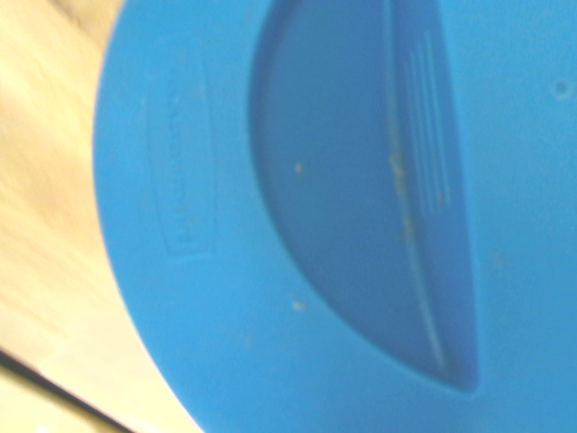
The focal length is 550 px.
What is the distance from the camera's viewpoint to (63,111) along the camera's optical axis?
0.324m

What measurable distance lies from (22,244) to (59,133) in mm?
82

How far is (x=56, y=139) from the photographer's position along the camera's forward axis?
0.331 meters

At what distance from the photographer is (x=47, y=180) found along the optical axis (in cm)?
34.2

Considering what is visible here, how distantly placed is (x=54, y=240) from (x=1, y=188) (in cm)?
4.7

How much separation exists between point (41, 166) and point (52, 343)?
0.145m

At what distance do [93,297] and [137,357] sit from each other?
68mm

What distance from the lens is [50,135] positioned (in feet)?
1.079

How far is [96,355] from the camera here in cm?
41.6

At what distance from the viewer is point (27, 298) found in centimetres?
38.2

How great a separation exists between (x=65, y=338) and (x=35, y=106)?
0.178 m

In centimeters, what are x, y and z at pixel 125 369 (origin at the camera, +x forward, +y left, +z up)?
(42.6, 12.7, -12.2)

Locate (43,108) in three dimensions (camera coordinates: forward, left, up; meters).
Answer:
(0.321, 0.143, 0.060)

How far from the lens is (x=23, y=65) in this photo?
0.307 metres

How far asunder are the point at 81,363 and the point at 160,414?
0.091 metres

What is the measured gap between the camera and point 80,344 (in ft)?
1.345

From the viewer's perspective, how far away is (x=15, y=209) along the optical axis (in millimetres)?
346

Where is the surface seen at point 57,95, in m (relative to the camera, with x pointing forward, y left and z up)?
(0.319, 0.134, 0.067)
